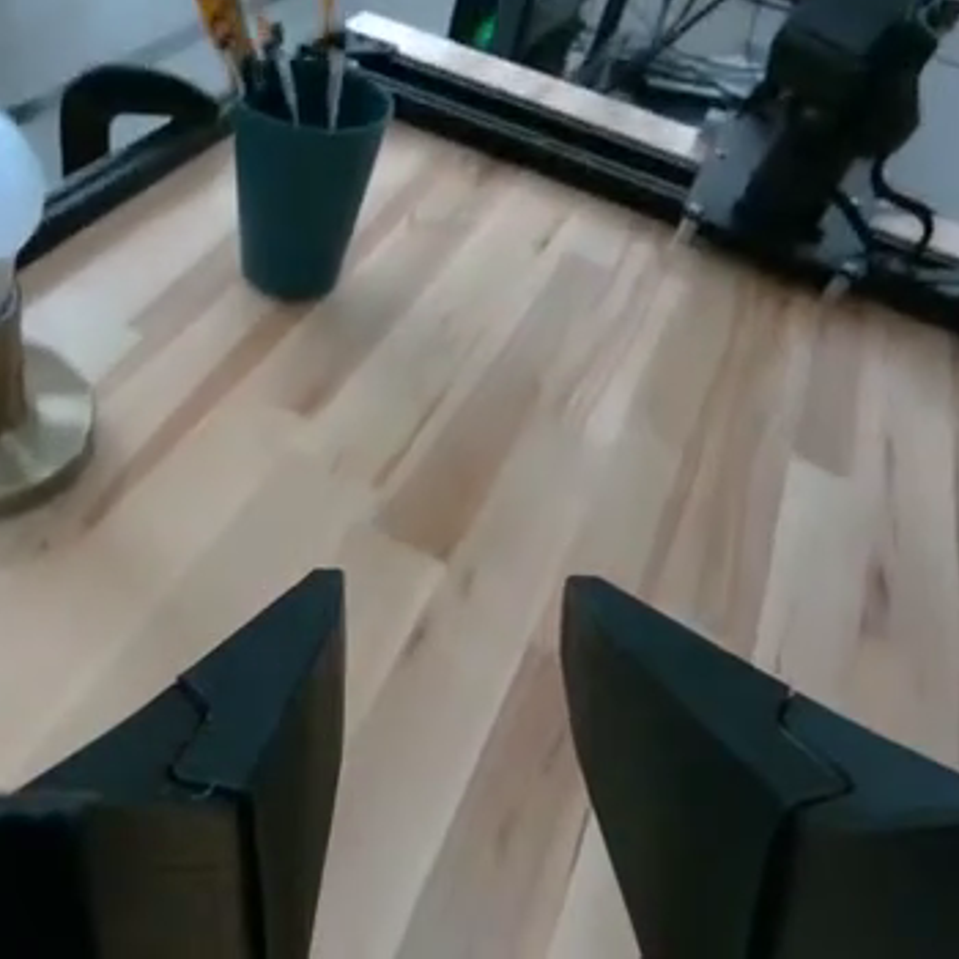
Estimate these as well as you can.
where's the dark cup from the tool tip, lateral vertical and depth
Give it in millimetres. -> 45 millimeters left, 51 millimeters up, 352 millimeters forward
